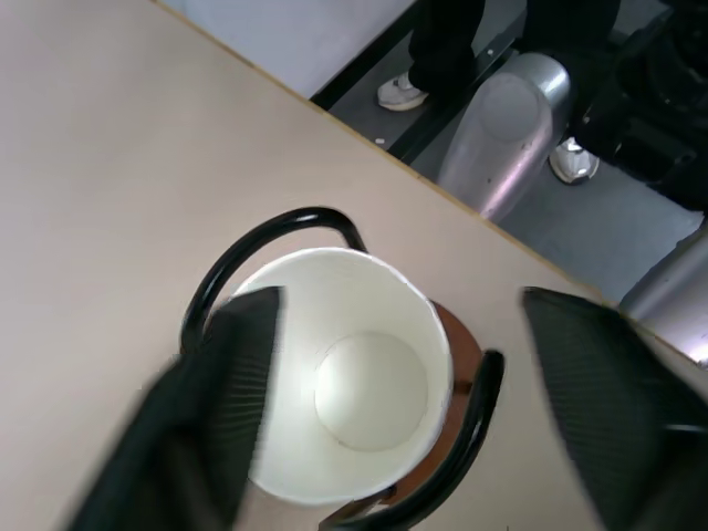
The depth at the point at (698, 322) is 33.3 cm.
The distance between the lens and the point at (530, 156) is 36.8 cm.
The point at (656, 66) is at a depth of 26.9 cm.
The z-distance from the camera to the point at (535, 135) is 35.1 cm.
The distance between the lens and the point at (676, 274) is 34.7 cm.
